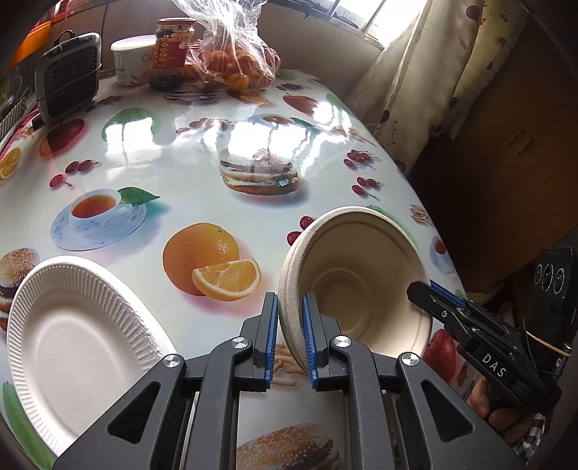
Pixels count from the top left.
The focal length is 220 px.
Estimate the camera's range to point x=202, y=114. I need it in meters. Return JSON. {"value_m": 0.262}
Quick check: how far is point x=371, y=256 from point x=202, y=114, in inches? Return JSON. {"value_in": 11.2}
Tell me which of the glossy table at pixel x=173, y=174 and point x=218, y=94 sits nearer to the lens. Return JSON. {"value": "glossy table at pixel x=173, y=174"}
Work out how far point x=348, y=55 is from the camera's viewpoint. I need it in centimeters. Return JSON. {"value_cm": 50.6}
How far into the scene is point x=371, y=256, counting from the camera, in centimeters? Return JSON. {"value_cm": 17.3}
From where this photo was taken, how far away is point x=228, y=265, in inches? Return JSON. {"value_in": 6.9}
